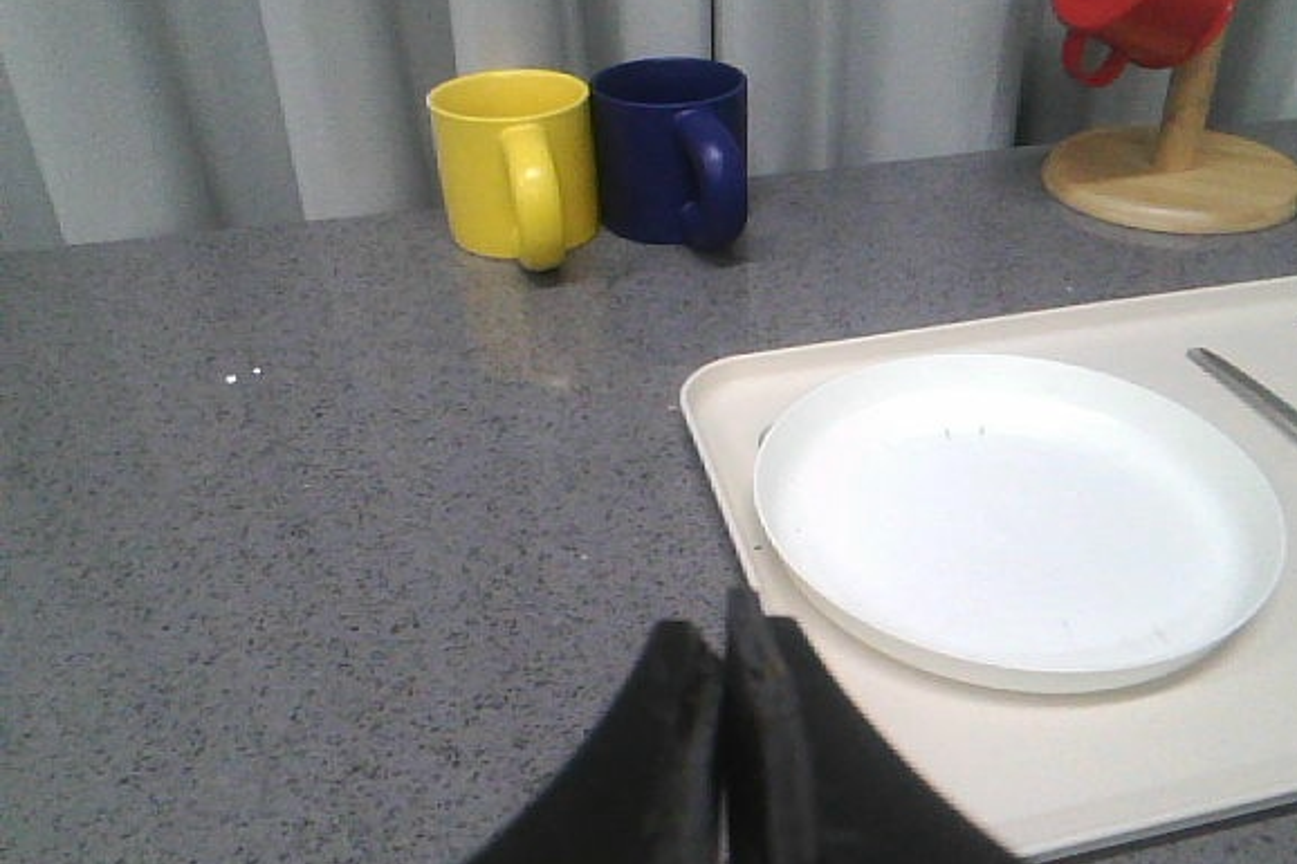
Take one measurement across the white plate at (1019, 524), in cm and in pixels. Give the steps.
Physical size ≈ 18.1 cm
Edges: (755, 490), (1282, 556)
Size in pixels = sqrt((1282 - 755)^2 + (556 - 490)^2) = 531 px
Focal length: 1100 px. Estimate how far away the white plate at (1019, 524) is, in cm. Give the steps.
Depth = focal length * physical size / size in pixels = 1100 * 18.1 / 531 = 37.5 cm
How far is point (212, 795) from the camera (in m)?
0.323
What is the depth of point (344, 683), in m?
0.357
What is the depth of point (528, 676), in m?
0.356
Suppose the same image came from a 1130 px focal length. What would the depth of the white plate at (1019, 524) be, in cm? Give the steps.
Depth = focal length * physical size / size in pixels = 1130 * 18.1 / 531 = 38.5 cm
